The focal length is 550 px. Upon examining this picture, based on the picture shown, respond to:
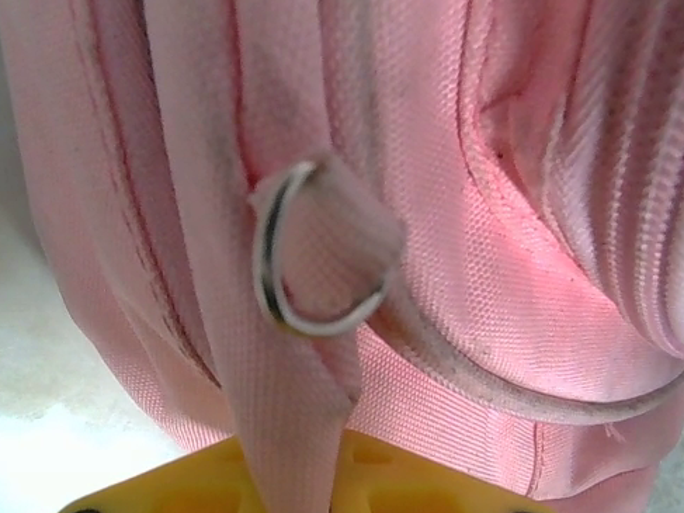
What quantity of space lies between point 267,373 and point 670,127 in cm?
6.5

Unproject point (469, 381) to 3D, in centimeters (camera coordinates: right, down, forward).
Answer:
(2.4, 2.3, 10.5)

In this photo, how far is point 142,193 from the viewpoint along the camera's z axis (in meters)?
0.08

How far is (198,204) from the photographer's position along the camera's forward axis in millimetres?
66

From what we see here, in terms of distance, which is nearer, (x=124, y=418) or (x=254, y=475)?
(x=254, y=475)

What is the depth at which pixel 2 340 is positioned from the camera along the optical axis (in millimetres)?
112

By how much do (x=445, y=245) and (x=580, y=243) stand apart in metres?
0.02

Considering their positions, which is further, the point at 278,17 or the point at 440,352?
the point at 440,352

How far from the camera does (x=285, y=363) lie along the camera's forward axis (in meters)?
0.07

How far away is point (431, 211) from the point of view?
0.286ft

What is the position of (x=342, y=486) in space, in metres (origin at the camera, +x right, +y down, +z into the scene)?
(0.000, 0.029, 0.071)

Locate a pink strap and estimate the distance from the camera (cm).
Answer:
(283,402), 6.7 cm

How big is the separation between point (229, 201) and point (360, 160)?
0.02m

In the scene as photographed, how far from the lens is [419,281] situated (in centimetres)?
9.0

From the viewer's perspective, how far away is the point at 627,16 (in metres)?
0.08

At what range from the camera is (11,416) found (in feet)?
0.38

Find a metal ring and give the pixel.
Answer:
(266, 260)

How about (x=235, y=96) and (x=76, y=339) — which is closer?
(x=235, y=96)

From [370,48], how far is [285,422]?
4.8 centimetres
